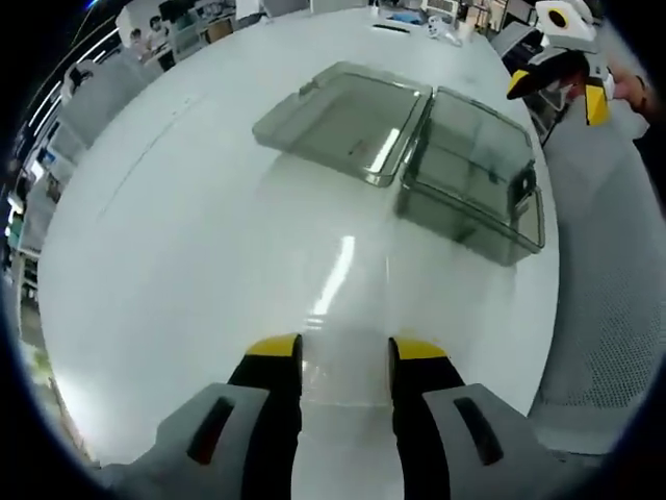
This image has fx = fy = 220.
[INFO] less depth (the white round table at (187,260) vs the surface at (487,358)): The surface at (487,358).
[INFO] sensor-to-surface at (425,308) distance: 14.2 centimetres.
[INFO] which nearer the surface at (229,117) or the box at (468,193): The box at (468,193).
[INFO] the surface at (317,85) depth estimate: 18.5 centimetres.
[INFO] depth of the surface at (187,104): 27.1 centimetres.
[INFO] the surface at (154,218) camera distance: 17.5 centimetres.
